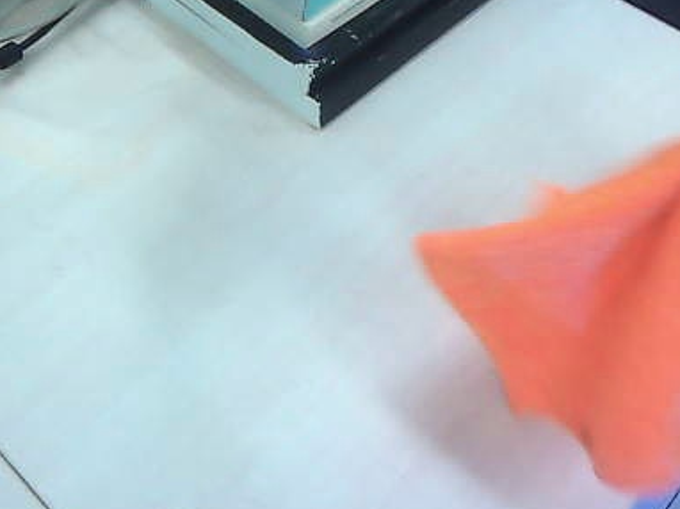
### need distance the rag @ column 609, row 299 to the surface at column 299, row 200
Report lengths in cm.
25.7 cm or so.

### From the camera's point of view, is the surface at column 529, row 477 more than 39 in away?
No

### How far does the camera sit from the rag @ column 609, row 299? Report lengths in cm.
I'd estimate 39.4 cm.

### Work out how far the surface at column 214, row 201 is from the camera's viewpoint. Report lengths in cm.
About 58.2 cm.

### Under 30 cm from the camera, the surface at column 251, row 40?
No

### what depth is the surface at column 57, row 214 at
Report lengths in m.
Approximately 0.561 m.

